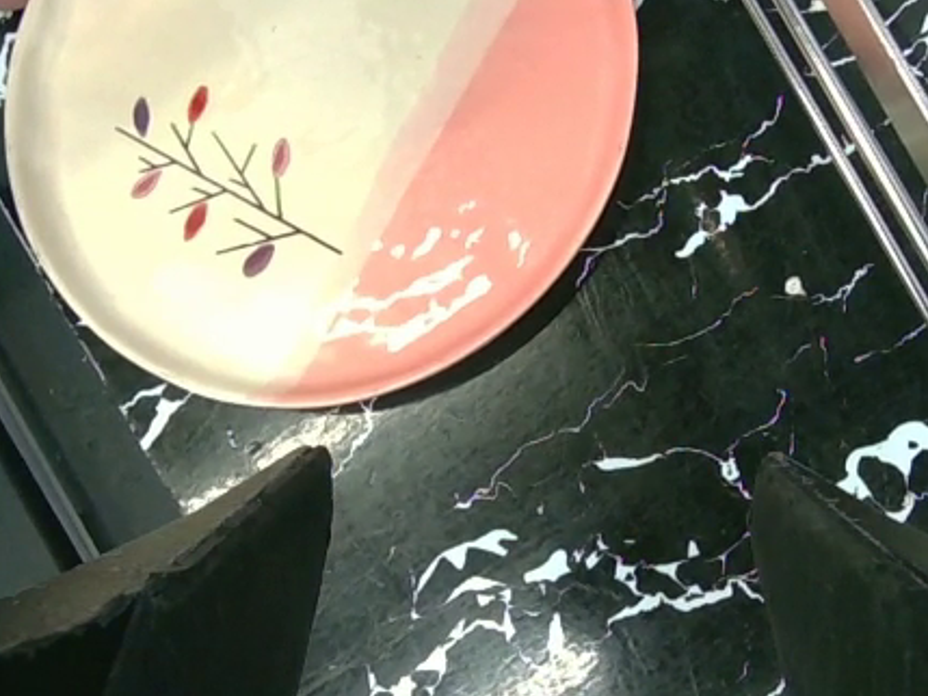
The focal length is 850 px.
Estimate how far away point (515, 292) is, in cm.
25.4
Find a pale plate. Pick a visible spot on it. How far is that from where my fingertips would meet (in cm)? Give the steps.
Where the fingertips would meet: pixel (532, 474), depth: about 14.9 cm
Pale plate: pixel (321, 106), depth: about 27.6 cm
Forward = object depth - fingertip depth = 27.6 - 14.9 = 12.7 cm
Right of the fingertips: about -7.1 cm
Down from the fingertips: about -10.3 cm
Distance = sqrt(forward^2 + right^2 + down^2) = sqrt(12.7^2 + (-7.1)^2 + (-10.3)^2) = 17.8 cm
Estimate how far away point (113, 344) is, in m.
0.264
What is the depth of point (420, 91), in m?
0.273
